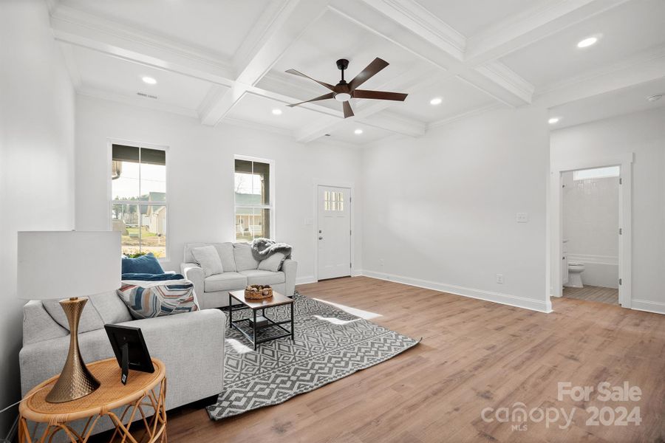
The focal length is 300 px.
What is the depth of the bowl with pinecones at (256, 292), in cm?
307.8
